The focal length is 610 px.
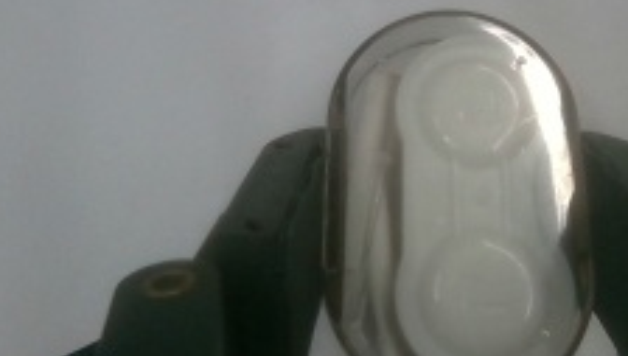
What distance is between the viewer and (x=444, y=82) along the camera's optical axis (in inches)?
3.24

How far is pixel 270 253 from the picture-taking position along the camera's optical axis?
0.070 m

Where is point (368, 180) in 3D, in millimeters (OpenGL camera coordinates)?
(8, 0, -82)

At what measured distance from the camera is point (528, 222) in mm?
76

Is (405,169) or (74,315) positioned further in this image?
(74,315)

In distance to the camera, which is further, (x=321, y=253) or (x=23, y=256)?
(x=23, y=256)

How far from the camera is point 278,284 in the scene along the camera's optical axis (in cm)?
7.1

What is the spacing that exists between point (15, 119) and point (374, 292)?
99 millimetres

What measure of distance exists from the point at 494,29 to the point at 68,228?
0.309ft

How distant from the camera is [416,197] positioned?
0.079 metres

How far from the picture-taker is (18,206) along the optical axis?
13.4cm

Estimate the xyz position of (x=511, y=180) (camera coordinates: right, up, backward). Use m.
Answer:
(0.026, 0.000, -0.078)

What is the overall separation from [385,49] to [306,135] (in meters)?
0.019

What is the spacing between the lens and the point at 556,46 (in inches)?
5.15

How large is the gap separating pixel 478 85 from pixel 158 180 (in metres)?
0.076

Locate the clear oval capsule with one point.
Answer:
(449, 206)

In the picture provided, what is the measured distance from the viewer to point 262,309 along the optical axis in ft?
0.237
